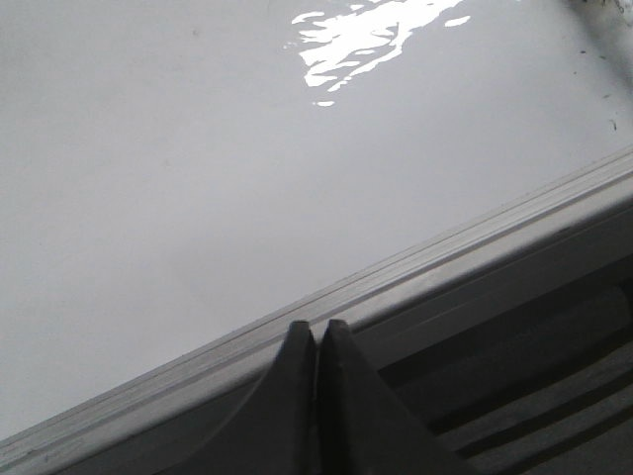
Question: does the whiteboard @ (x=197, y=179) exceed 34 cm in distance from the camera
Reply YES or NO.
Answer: NO

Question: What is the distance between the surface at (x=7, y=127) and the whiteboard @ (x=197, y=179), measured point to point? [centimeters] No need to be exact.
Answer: 10 cm

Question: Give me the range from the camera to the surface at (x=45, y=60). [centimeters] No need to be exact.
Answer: 23 cm

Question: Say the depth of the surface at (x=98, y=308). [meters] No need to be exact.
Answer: 0.21 m

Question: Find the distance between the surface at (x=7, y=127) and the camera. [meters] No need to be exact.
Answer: 0.23 m

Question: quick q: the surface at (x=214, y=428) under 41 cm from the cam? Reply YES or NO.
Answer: YES

